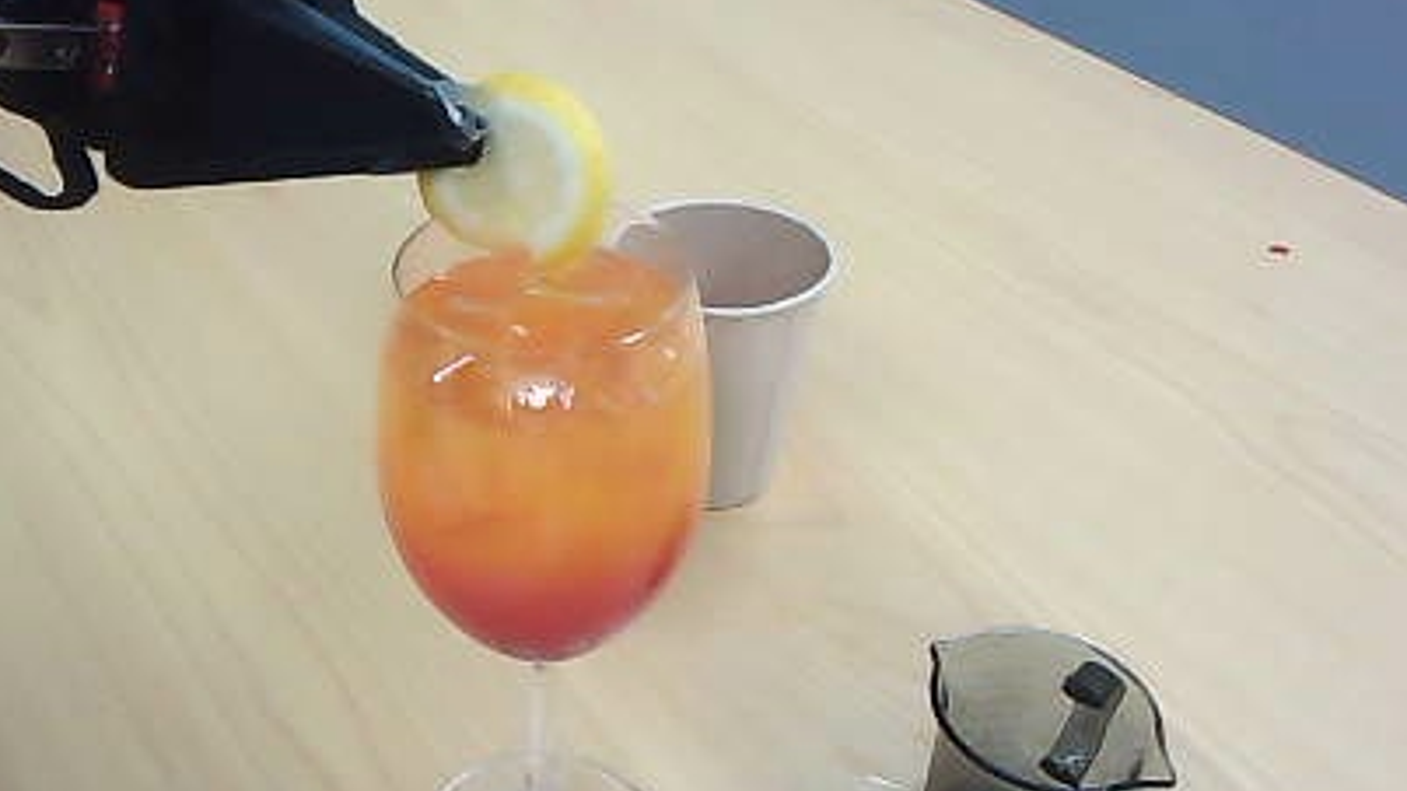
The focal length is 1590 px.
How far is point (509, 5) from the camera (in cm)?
94.5
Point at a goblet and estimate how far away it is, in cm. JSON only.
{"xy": [544, 488], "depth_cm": 33.0}
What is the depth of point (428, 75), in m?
0.35
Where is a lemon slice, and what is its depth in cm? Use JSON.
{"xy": [526, 166], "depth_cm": 35.0}
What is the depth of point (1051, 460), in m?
0.60
